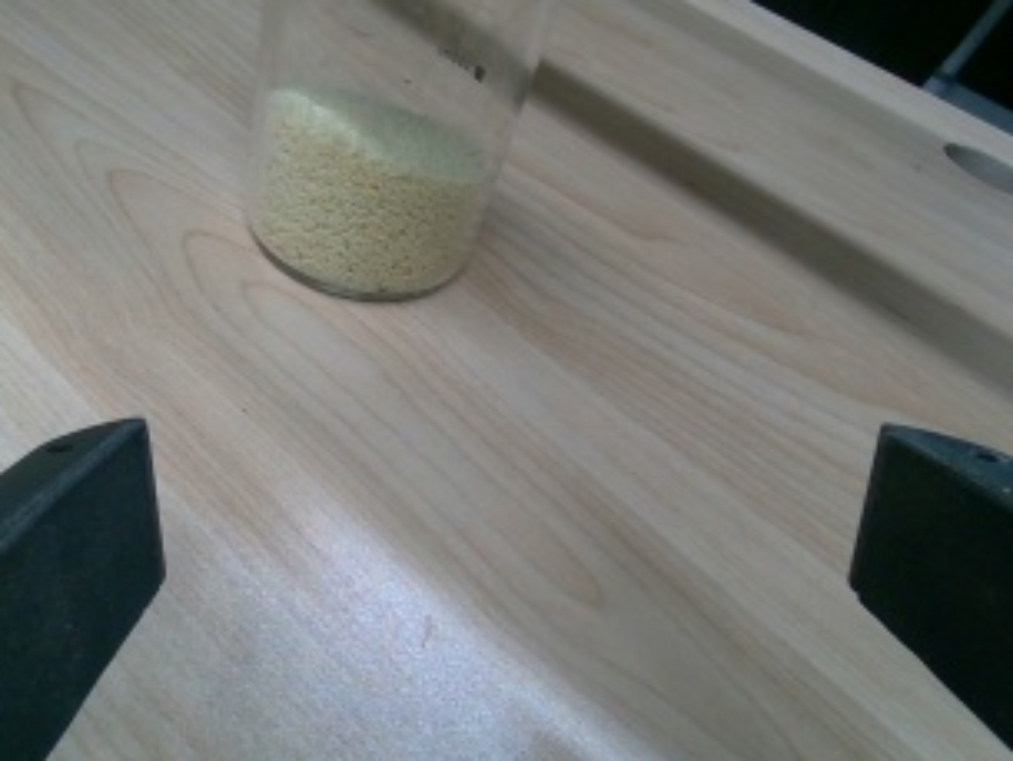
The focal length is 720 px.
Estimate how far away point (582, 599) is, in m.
0.132
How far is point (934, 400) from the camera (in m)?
0.206
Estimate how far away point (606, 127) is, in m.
0.273
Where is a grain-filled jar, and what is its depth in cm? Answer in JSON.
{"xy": [396, 68], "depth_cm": 13.3}
